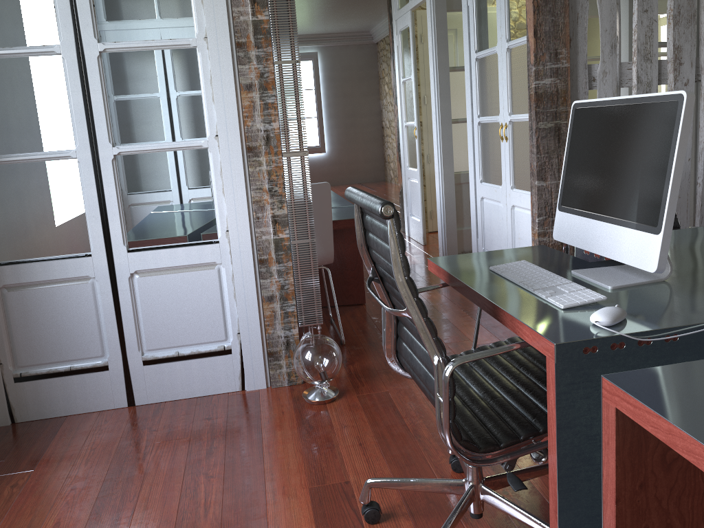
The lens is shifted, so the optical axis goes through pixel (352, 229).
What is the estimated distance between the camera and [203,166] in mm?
2705

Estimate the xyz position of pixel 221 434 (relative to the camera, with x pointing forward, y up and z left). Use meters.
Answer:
(2.47, -0.83, 0.53)

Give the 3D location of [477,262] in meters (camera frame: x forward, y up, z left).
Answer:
(1.94, -0.11, -0.40)

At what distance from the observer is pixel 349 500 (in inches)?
77.9

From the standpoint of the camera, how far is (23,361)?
2.69m

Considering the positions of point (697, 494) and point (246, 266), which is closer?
point (697, 494)

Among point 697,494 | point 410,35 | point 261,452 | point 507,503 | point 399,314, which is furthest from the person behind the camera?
point 410,35

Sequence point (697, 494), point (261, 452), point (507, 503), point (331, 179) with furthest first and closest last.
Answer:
point (331, 179) > point (261, 452) > point (507, 503) > point (697, 494)

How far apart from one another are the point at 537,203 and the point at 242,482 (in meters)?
1.78

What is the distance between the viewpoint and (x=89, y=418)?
8.90ft

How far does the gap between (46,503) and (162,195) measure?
1265mm

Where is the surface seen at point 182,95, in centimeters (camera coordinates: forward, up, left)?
(264, 59, 74)

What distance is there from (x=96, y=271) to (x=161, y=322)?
1.19ft

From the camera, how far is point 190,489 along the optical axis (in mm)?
2108

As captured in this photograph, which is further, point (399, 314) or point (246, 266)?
point (246, 266)

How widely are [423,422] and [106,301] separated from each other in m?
1.48

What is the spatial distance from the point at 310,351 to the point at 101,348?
961mm

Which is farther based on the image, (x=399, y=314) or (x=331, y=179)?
(x=331, y=179)

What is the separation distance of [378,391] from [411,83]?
3.71 metres

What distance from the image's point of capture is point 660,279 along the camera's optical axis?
5.22 feet

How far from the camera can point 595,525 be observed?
1.31m

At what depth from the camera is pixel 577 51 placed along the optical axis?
283cm

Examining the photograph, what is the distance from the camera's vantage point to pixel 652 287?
155cm
